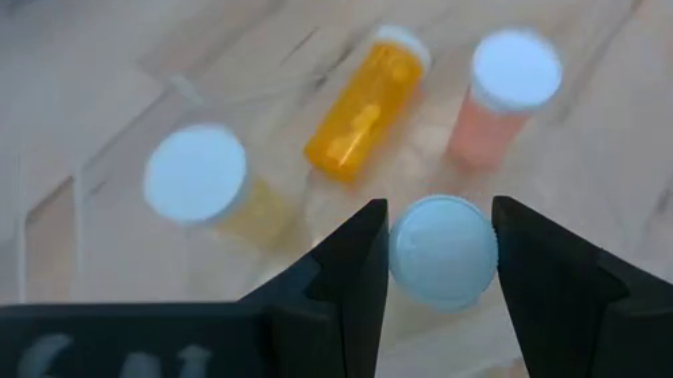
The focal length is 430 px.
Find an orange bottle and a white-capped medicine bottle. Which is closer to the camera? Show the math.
Orange bottle: at (359, 110), depth ≈ 17.0 cm
White-capped medicine bottle: at (441, 250), depth ≈ 10.3 cm
Compare the depths: 10.3 < 17.0
Closer: white-capped medicine bottle
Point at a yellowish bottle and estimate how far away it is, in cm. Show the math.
Pixel: (208, 180)
Opposite edges: (186, 225), (249, 161)
Size in pixels = √((249 - 186)² + (225 - 161)²) = 90 px
Physical size ≈ 2.2 cm
Distance = focal length × physical size / size in pixels = 430 × 2.2 / 90 = 10.5 cm
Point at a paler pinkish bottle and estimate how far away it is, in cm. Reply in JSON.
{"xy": [500, 98], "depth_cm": 12.6}
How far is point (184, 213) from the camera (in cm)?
10.9
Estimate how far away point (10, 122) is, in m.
0.18
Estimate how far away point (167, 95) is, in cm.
19.3
